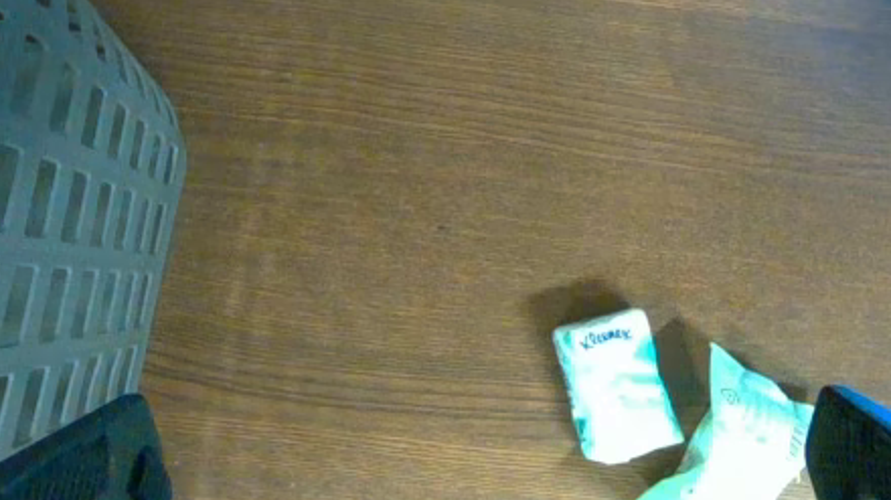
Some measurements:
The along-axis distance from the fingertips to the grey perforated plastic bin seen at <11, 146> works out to 127 millimeters.
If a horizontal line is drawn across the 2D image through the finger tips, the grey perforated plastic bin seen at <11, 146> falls above it.
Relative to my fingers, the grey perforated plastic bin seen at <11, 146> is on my left.
